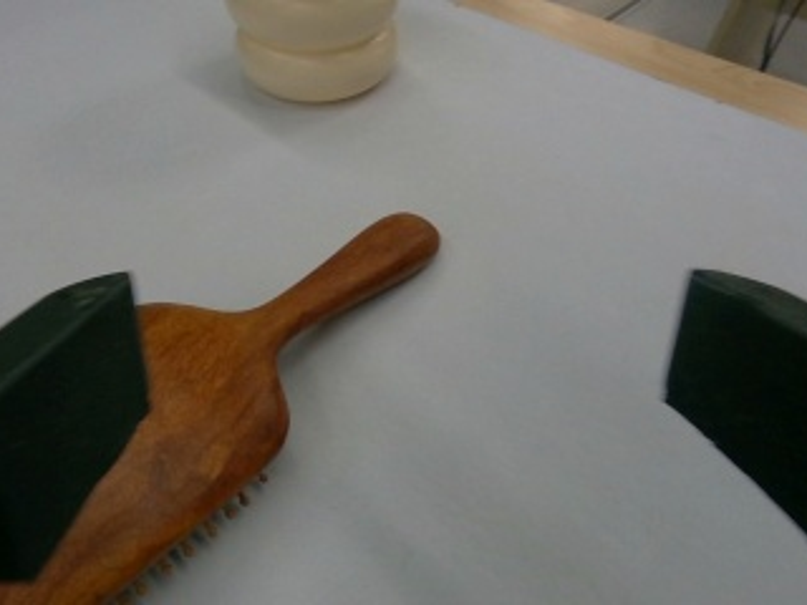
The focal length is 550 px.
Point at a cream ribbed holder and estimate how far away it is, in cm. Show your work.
Position in the image: (319, 44)
Endpoints: (240, 51), (394, 51)
Span in pixels = 394 - 240 = 154 px
True span ~ 9.2 cm
Distance from the camera = focal length * true span / span in pixels = 550 * 9.2 / 154 = 32.9 cm
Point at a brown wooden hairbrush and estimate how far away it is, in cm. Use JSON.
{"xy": [210, 434], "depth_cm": 17.6}
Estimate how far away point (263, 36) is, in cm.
31.0
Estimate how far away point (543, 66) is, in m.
0.367
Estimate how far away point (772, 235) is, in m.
0.264
